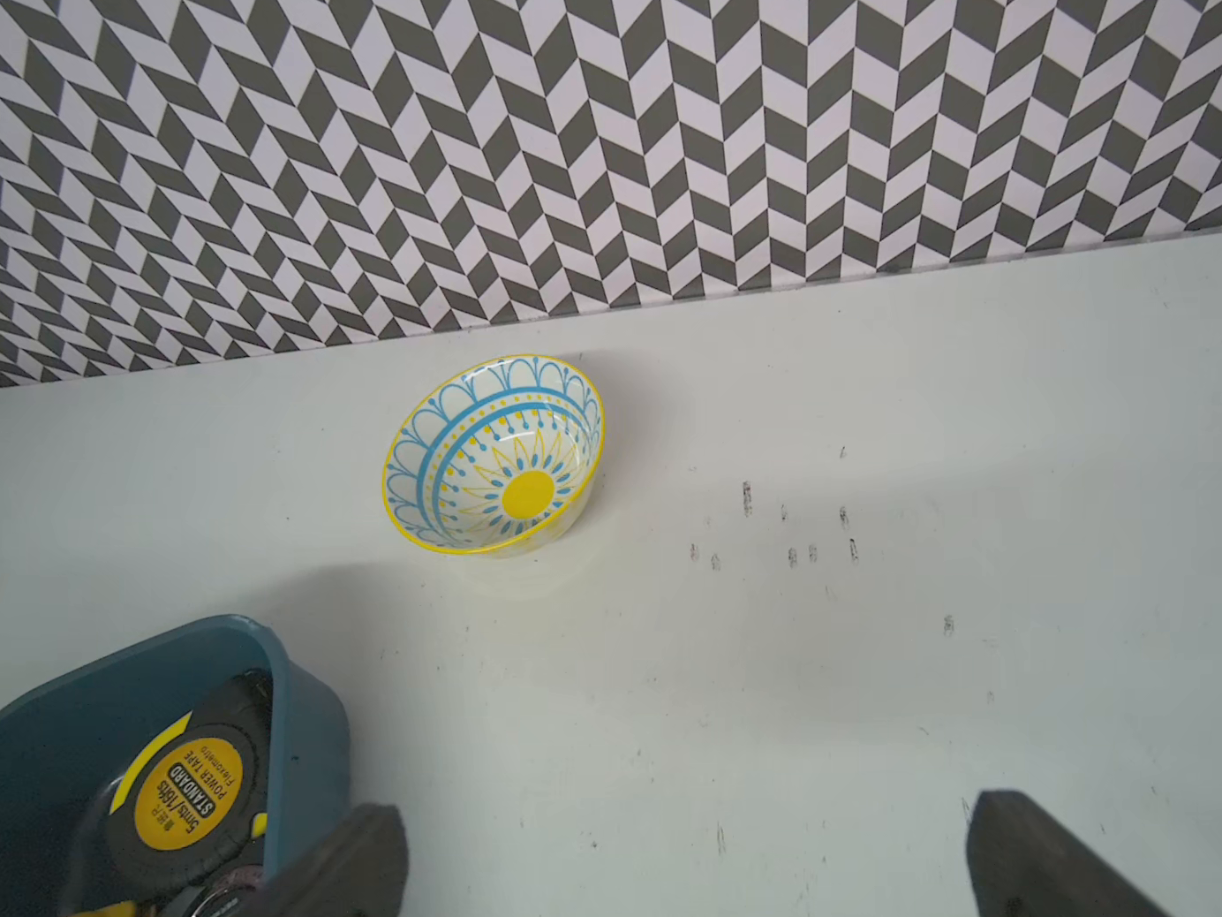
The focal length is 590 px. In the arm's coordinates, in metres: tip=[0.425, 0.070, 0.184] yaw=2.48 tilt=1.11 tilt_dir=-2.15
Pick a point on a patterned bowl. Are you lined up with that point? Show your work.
Patterned bowl: pixel (495, 458)
Spot straight below the gripper: (721, 894)
Offset right in the picture ~ -0.121 m
Offset up in the picture ~ 0.207 m
Picture right, in the arm's axes = (cos(yaw), sin(yaw)) = (cos(2.48), sin(2.48)) = (-0.789, 0.614)
Picture up, in the arm's axes = (-sin(yaw), cos(yaw)) = (-0.614, -0.789)
Move = offset right * picture right + offset up * picture up = -0.121 * (-0.789, 0.614) + 0.207 * (-0.614, -0.789) = (-0.032, -0.238) m
Target = tip + move = (0.425, 0.070) + (-0.032, -0.238) = (0.393, -0.168) m
Length of the move = sqrt((-0.032)**2 + (-0.238)**2) = 0.240 m
Lined up (within 0.02 m)? 0.240 >= 0.02, so no
